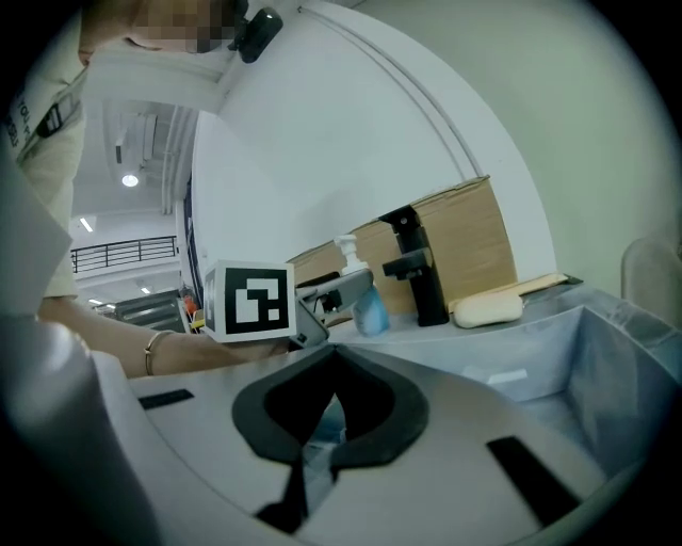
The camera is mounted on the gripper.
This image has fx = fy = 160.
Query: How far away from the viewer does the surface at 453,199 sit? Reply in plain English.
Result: The surface at 453,199 sits about 23.5 cm away.
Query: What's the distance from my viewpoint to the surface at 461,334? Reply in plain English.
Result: Looks like 16.5 cm.
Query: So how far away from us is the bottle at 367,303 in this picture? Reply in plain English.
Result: That's 24.8 cm.
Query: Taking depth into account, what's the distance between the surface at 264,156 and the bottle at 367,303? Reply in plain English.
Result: Roughly 74.1 cm.
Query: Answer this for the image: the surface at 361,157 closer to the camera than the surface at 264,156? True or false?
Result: true
